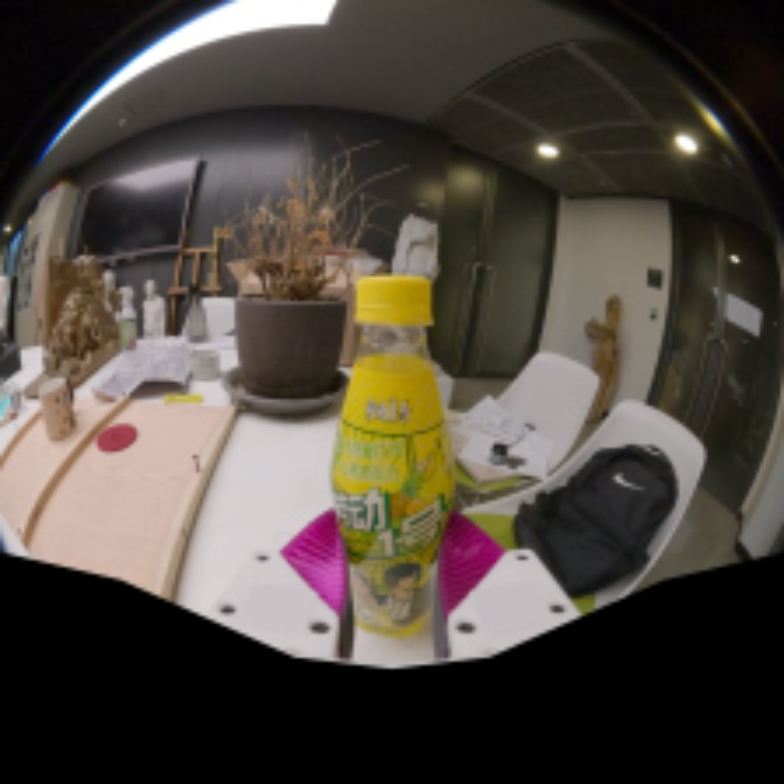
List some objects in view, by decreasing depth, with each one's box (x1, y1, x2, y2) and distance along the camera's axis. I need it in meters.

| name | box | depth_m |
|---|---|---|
| wooden sculpture | [584, 294, 623, 424] | 2.545 |
| white chair | [203, 298, 234, 340] | 1.686 |
| white chair | [497, 354, 598, 469] | 1.121 |
| gray plant saucer | [220, 368, 350, 416] | 0.576 |
| black backpack | [514, 444, 679, 598] | 0.526 |
| dark gray plant pot | [234, 298, 346, 399] | 0.500 |

